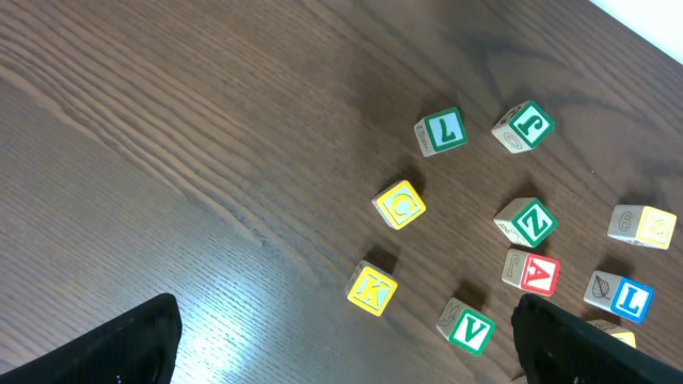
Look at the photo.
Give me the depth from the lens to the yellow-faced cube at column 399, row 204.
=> 0.275 m
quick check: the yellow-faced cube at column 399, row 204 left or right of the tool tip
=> right
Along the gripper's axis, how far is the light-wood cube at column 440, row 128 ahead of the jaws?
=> 0.203 m
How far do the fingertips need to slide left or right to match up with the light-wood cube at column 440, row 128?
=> right by 0.077 m
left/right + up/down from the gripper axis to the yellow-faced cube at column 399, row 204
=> right by 0.044 m and down by 0.057 m
